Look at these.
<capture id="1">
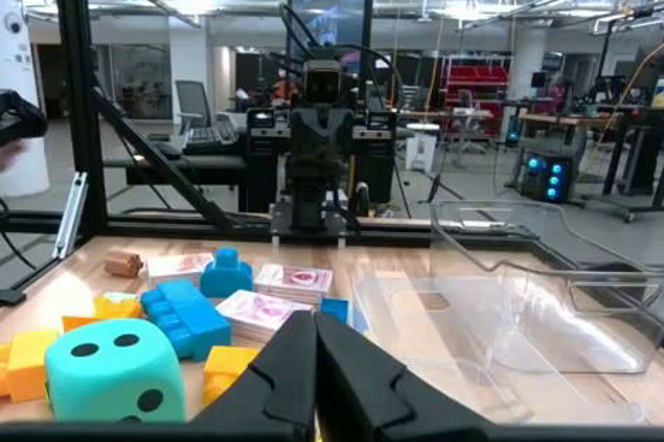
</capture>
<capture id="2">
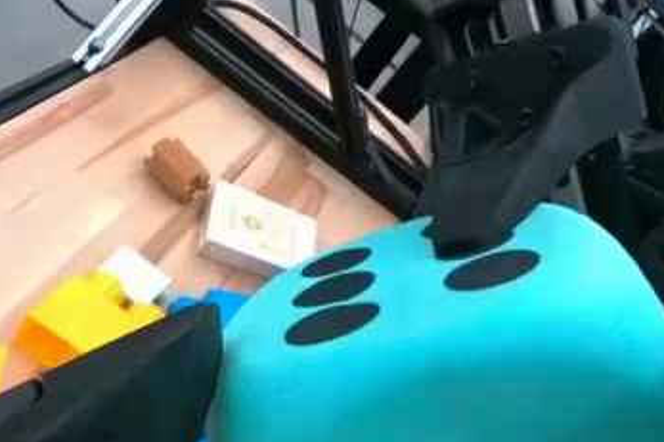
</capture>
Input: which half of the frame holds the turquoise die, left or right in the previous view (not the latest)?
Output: Left
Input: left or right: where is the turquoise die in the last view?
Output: Right
